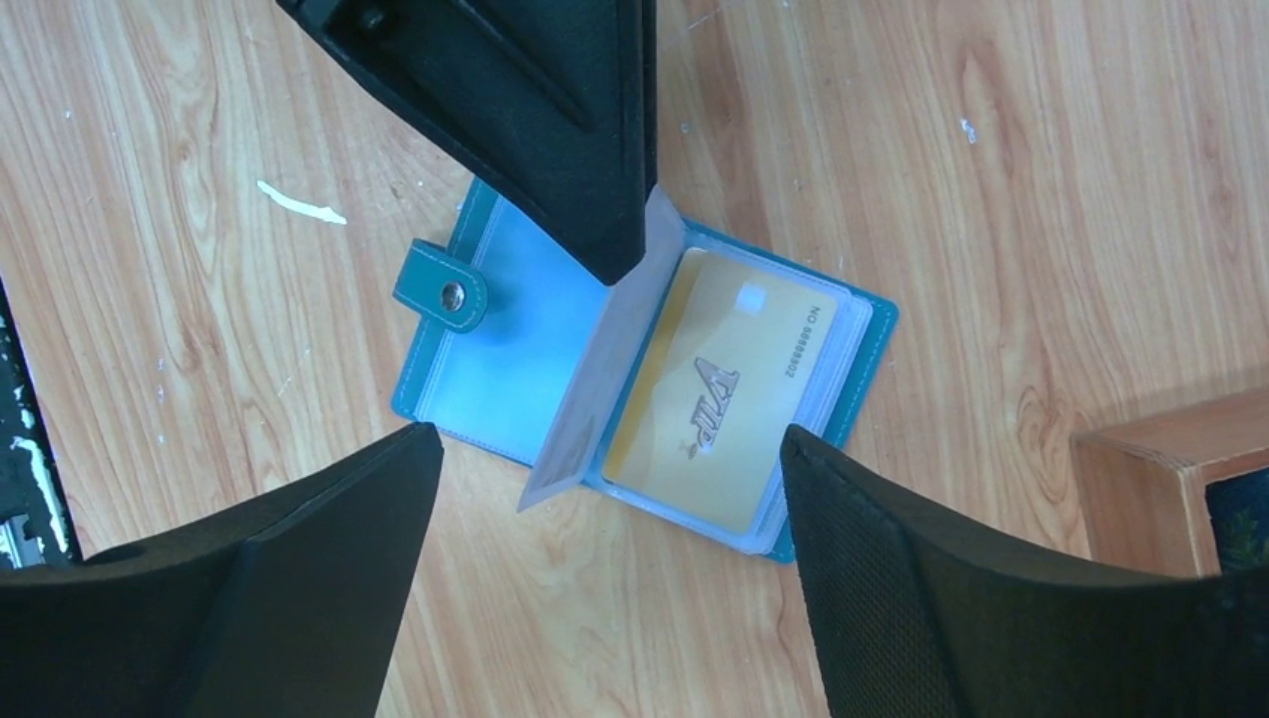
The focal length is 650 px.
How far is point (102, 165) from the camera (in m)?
0.23
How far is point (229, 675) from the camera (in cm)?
7.4
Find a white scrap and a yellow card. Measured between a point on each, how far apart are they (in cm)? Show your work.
White scrap: pixel (301, 208), depth ≈ 22.9 cm
Yellow card: pixel (742, 325), depth ≈ 21.6 cm
Offset in the image plane ≈ 16.1 cm
Depth offset = 22.9 - 21.6 = 1.3 cm
Straight-line distance = √(offset in the image plane² + depth offset²) = √(16.1² + 1.3²) = 16.2 cm
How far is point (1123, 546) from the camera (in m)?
0.23
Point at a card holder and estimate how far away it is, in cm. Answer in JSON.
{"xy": [514, 307], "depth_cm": 22.1}
